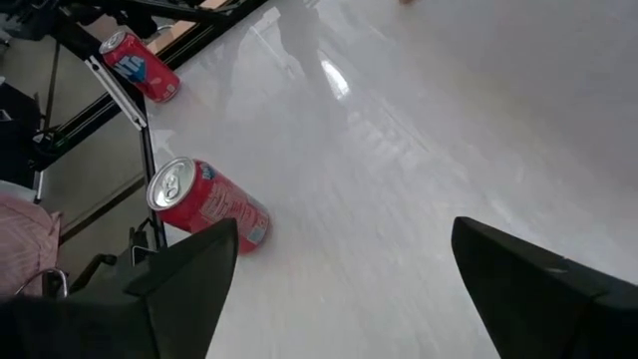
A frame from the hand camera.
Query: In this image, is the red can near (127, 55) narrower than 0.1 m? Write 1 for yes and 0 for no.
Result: 1
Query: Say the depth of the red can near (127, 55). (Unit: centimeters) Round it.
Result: 52 cm.
